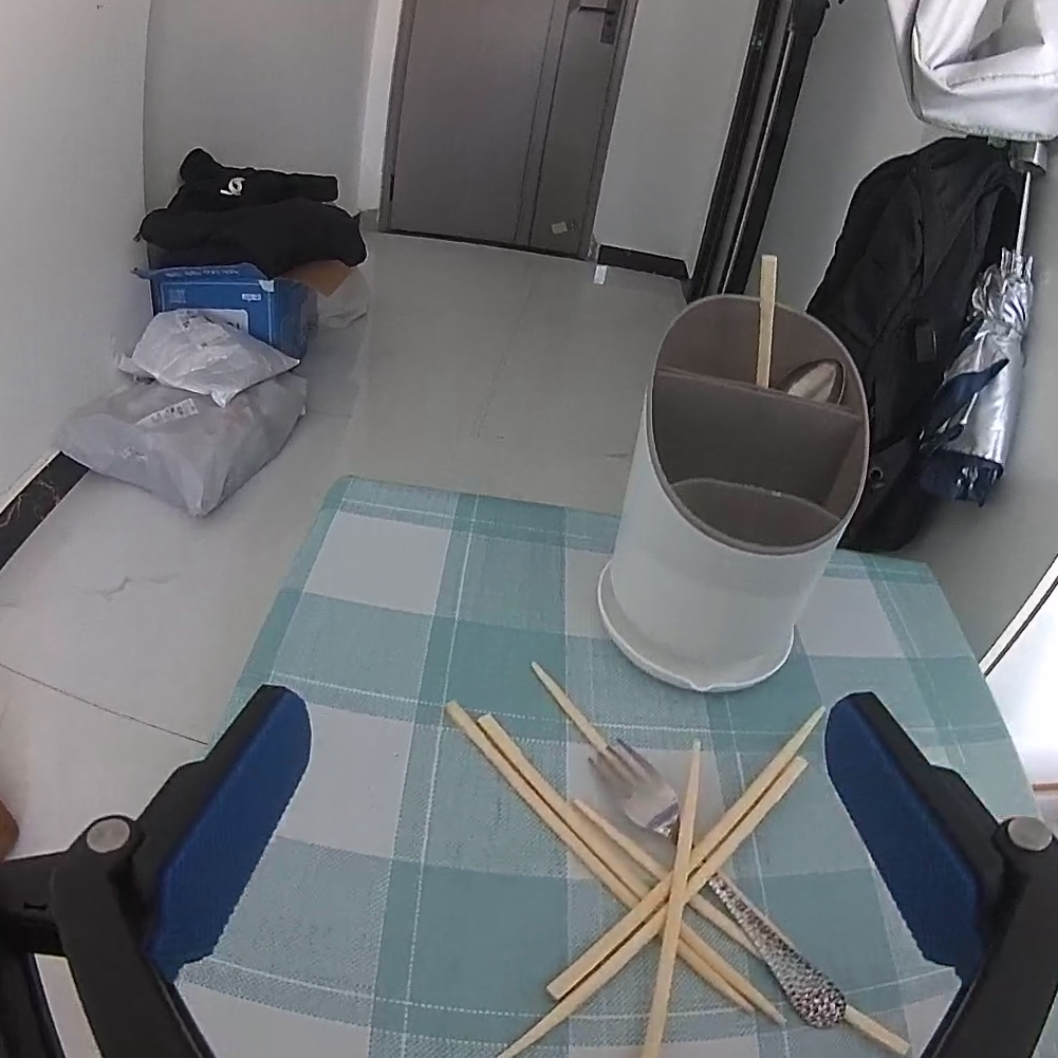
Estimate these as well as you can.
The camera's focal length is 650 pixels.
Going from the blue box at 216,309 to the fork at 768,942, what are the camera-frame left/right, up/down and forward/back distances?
right 30.2in, down 23.3in and back 35.1in
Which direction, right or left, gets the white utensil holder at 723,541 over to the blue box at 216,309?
left
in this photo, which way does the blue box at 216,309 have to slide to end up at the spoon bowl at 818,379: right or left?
right
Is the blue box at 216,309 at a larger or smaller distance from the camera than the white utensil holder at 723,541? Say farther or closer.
farther
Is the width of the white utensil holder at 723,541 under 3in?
no
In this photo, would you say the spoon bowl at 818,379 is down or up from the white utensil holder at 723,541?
up
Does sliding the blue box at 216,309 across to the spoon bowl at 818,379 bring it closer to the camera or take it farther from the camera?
closer
